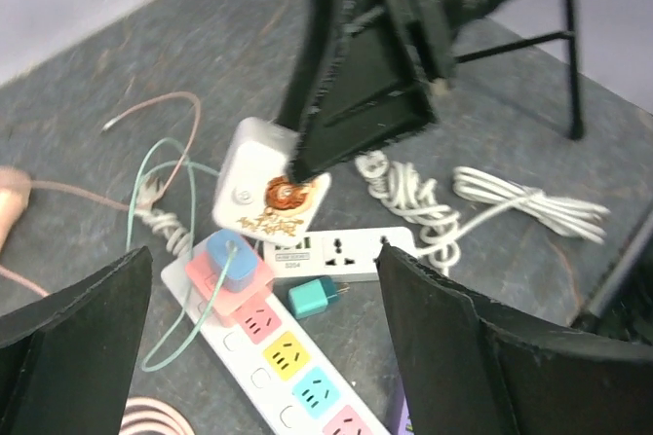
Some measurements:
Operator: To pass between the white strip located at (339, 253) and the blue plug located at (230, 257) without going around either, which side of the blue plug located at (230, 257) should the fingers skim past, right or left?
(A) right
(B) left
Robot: (A) right
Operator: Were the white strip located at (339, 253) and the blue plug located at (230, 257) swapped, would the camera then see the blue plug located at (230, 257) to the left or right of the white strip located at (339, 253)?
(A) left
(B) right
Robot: (B) right
